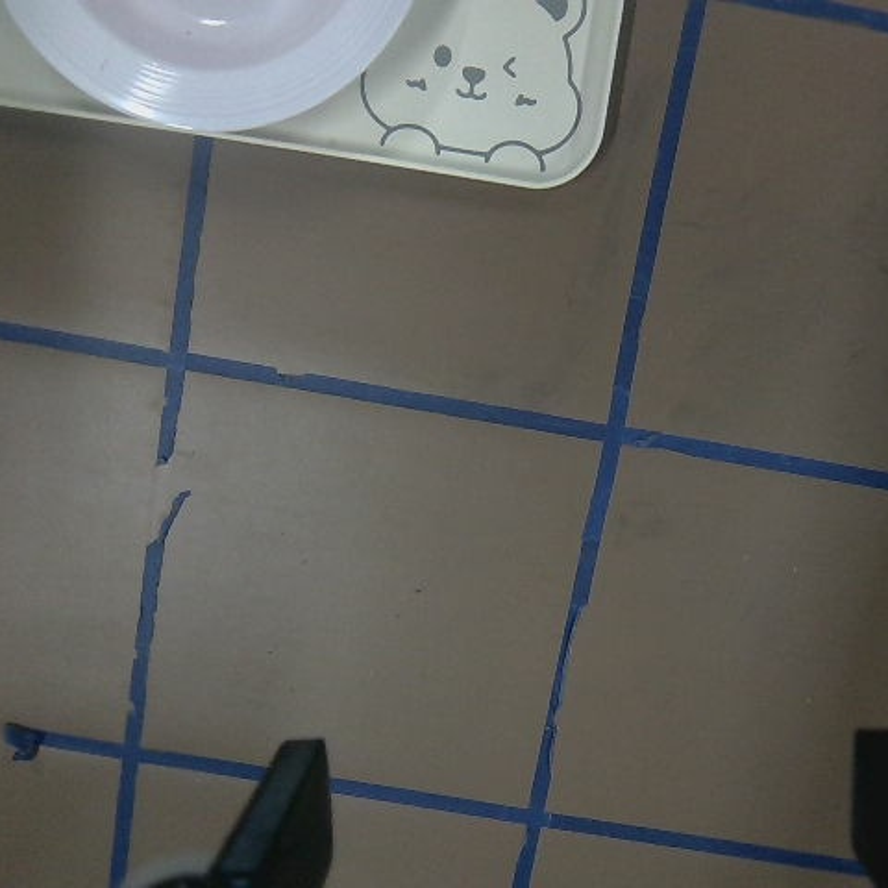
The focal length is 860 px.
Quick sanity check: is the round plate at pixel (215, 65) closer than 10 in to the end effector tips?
No.

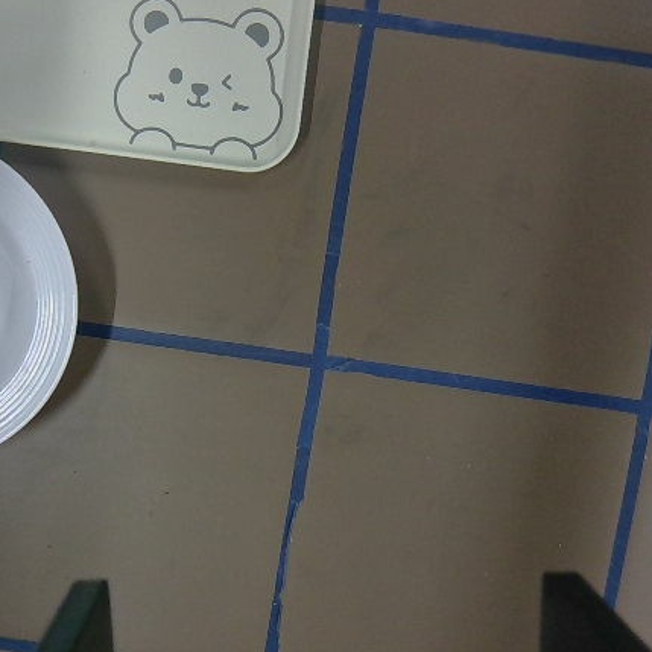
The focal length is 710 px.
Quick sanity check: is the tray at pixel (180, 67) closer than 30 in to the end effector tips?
Yes.

